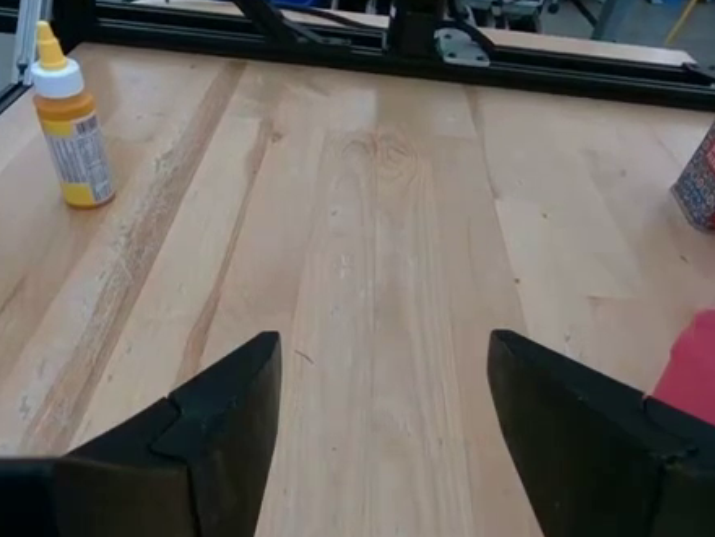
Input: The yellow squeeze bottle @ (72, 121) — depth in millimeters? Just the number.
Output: 313
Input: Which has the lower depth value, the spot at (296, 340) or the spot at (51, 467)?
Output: spot at (51, 467)
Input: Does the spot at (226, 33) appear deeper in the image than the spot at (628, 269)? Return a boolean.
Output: True
